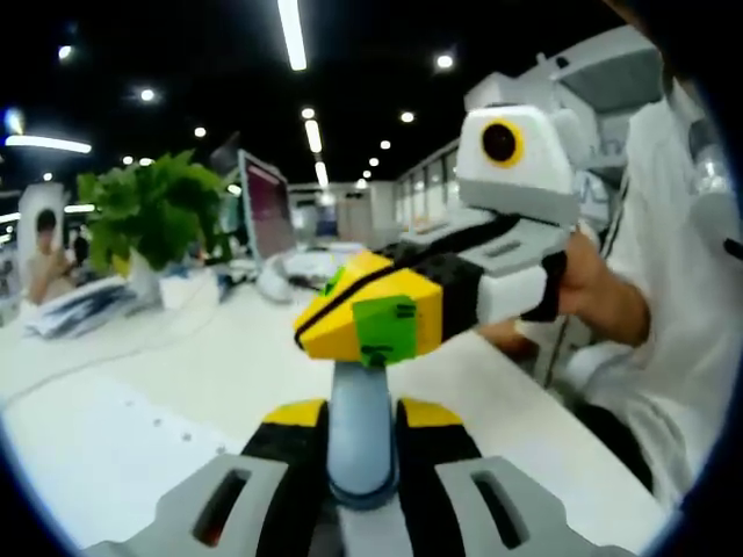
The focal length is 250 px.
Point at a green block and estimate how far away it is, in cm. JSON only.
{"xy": [387, 326], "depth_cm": 7.6}
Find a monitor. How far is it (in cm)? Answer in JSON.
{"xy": [265, 207], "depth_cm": 48.9}
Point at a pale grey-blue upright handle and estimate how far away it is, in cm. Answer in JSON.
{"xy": [362, 436], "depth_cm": 7.1}
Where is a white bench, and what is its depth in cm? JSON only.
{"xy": [232, 360], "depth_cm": 18.0}
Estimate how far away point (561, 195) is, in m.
0.09
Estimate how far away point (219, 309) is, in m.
0.31
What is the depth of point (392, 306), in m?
0.07
